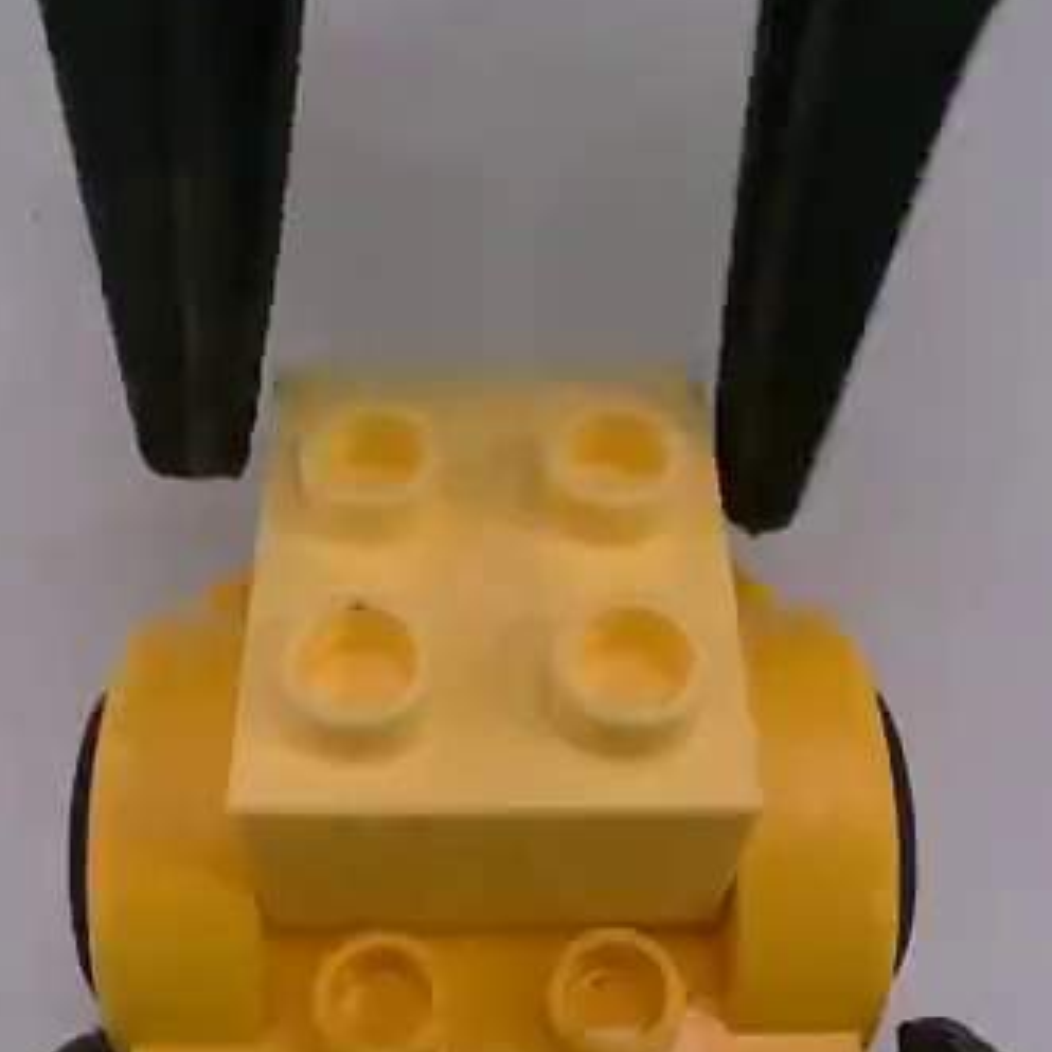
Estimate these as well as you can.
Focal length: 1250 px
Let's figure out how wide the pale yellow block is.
Approx. 3.2 cm
